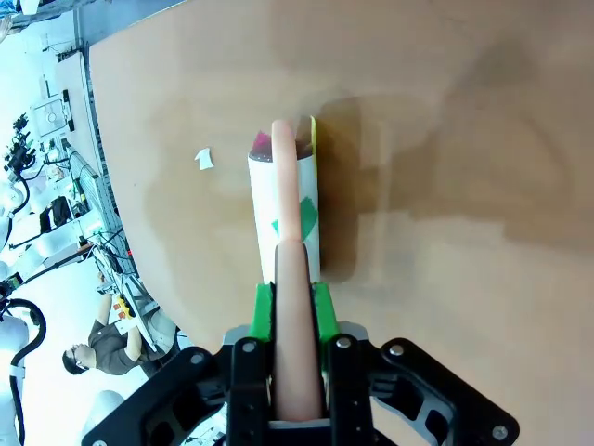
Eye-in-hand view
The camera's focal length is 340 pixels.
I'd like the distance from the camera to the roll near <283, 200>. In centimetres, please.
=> 19.2
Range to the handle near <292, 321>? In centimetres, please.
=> 13.8
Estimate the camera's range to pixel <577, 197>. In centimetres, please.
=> 11.1
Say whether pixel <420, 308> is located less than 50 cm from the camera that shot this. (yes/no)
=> yes
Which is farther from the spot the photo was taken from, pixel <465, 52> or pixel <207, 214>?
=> pixel <207, 214>
